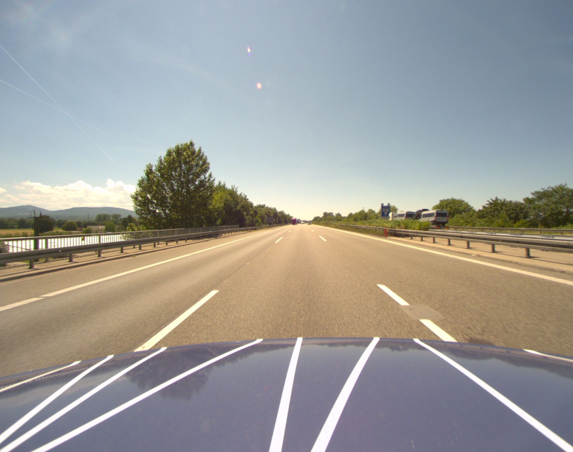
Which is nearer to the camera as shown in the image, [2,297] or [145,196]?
[2,297]

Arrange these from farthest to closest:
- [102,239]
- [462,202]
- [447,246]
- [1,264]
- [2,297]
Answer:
1. [462,202]
2. [102,239]
3. [447,246]
4. [1,264]
5. [2,297]

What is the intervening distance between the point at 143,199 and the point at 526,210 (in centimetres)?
4928

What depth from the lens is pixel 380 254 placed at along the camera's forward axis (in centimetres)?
1021

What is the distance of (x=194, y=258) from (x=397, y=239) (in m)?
13.4

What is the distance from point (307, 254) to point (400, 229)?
393 inches

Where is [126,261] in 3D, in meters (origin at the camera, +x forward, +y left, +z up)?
(11.35, 7.63, -1.69)

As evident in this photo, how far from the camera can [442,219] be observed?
3191 cm

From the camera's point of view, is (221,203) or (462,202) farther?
(462,202)

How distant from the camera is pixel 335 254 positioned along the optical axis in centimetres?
1072

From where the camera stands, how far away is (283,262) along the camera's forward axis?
30.2ft

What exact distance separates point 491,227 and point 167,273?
45.5 metres

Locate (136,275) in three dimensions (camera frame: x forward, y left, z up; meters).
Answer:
(7.98, 5.05, -1.67)

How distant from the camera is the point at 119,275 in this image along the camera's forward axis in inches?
320

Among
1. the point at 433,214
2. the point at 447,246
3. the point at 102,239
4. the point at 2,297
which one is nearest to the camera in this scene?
the point at 2,297

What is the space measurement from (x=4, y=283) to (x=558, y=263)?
54.5 feet

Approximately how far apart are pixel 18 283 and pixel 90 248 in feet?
10.3

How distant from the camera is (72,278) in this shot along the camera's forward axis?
26.2 feet

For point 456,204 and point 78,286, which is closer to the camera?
point 78,286

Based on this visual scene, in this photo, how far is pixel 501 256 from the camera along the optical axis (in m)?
7.94

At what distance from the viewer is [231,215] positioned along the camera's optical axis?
4033cm

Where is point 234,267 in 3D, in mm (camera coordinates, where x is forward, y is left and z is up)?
(8726, 1969, -1563)

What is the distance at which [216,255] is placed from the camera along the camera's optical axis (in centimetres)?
1236
